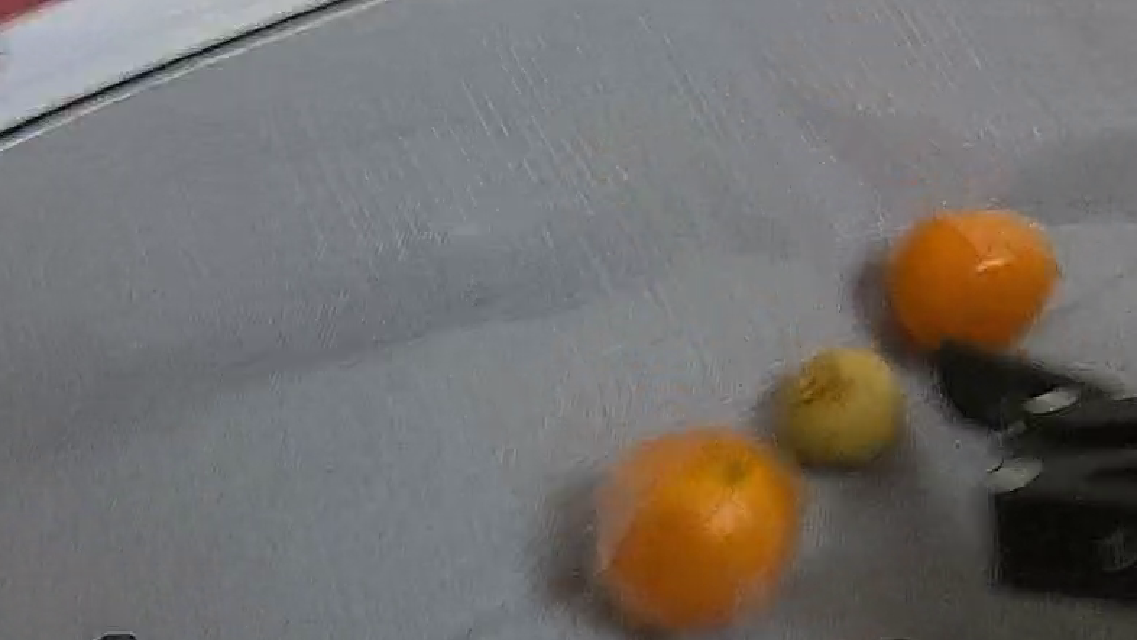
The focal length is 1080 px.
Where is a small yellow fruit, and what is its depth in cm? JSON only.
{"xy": [839, 404], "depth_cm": 22.2}
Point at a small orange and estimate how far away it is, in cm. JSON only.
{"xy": [695, 521], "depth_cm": 18.5}
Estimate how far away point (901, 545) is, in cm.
21.4
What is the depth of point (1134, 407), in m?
0.161
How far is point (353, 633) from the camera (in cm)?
20.1
